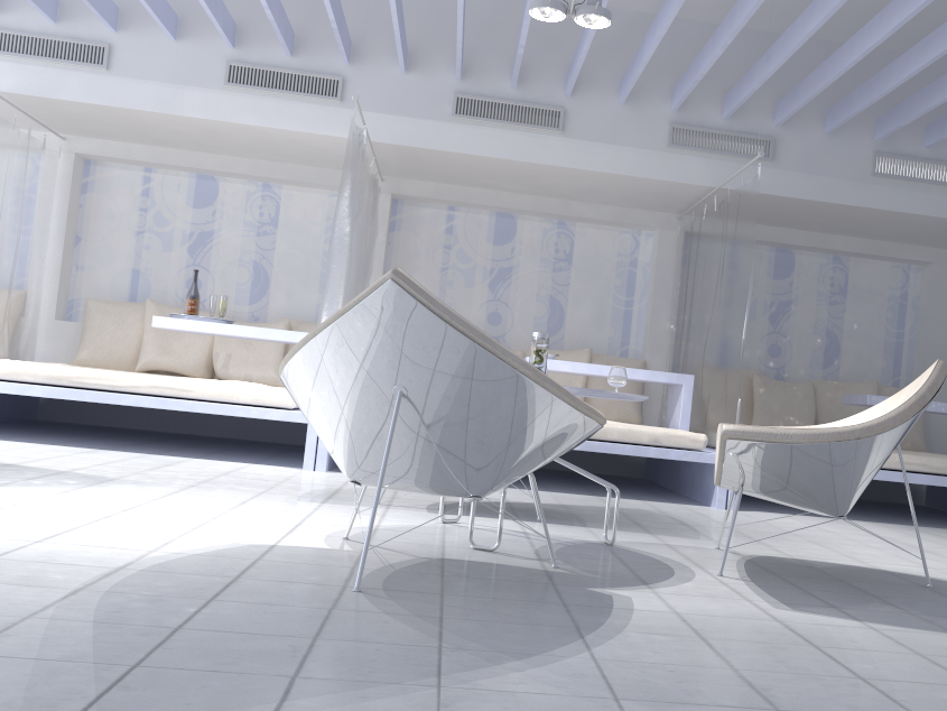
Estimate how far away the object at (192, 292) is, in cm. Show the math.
Endpoints: (194, 269), (191, 315)
Real size ≈ 28.5 cm
Size in pixels = √((194 - 191)² + (315 - 269)²) = 46 px
Focal length ≈ 990 px
Distance = focal length · real size / size in pixels = 990 · 28.5 / 46 = 613.4 cm
